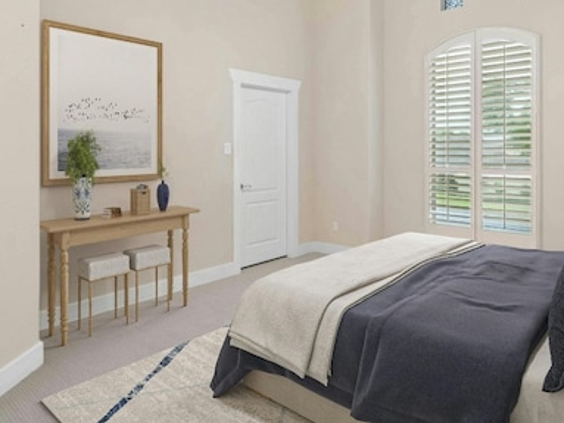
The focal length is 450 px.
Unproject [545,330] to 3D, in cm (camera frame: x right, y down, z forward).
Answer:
(96, 44, 155)

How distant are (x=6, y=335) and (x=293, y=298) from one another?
1619mm

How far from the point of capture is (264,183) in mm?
5048

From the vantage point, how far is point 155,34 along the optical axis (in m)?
3.94

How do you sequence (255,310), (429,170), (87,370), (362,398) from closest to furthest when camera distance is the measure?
(362,398) → (255,310) → (87,370) → (429,170)

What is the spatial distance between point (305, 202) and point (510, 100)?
2.61 m

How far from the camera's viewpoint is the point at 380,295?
6.42 ft

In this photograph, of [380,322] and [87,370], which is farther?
[87,370]

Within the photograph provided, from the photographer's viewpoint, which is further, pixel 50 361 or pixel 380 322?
pixel 50 361

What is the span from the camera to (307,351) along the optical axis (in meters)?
1.87

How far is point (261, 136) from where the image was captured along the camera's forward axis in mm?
4939

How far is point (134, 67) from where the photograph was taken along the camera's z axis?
3.81 meters

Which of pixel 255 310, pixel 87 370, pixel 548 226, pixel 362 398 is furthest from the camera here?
pixel 548 226

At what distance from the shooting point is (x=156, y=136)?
400cm

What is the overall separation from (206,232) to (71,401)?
218cm

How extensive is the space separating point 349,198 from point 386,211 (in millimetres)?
455

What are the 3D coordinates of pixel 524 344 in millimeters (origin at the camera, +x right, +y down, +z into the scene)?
(793, 433, 1392)

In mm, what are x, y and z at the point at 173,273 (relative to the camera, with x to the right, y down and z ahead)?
(-875, 501, 3965)

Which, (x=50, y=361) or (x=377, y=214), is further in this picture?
(x=377, y=214)

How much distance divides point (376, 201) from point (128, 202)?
2563mm

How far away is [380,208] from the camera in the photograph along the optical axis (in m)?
5.10

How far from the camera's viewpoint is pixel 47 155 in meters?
3.43

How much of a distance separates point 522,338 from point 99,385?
2145mm
